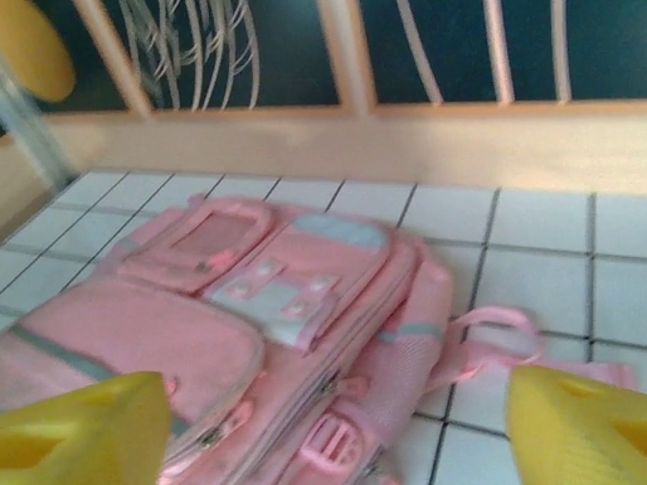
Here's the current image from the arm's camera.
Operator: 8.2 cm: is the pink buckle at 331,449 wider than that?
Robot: no
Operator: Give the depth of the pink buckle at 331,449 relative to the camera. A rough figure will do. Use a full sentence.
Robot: From the viewpoint of this photo, the pink buckle at 331,449 is 33 cm away.
